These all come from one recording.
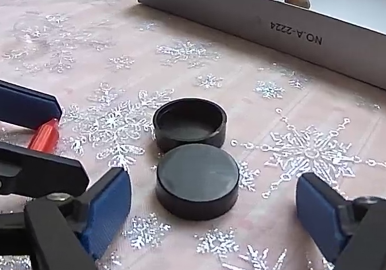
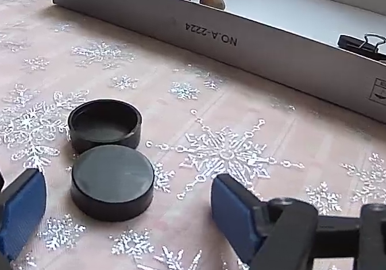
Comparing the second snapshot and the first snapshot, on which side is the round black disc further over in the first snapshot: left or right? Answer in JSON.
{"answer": "right"}
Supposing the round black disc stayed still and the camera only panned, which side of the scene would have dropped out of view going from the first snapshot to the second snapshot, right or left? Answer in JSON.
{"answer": "left"}
